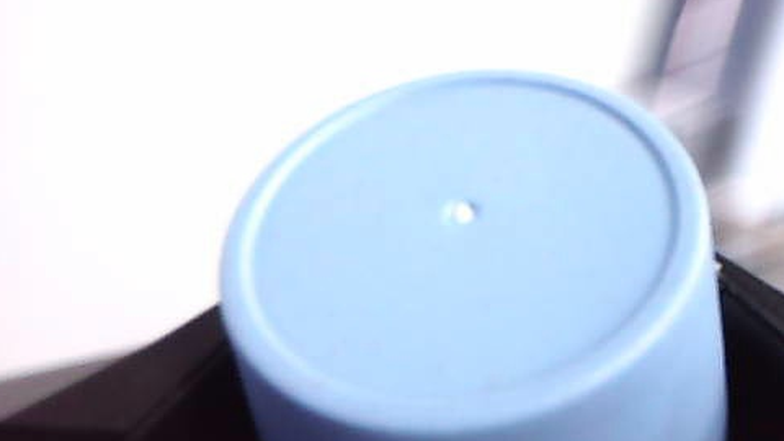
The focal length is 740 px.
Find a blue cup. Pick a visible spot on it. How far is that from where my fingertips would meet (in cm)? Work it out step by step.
Where the fingertips would meet: at (501, 271), depth ≈ 13.3 cm
Blue cup: at (466, 286), depth ≈ 8.3 cm
Ahead = object depth - fingertip depth = 8.3 - 13.3 = -5.0 cm
Right of the fingertips ≈ -0.4 cm
Down from the fingertips ≈ -0.8 cm
Distance = √(ahead² + right² + down²) = √((-5.0)² + (-0.4)² + (-0.8)²) = 5.1 cm
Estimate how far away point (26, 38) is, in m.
0.652
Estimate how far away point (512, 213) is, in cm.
8.9
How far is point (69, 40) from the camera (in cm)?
67.8
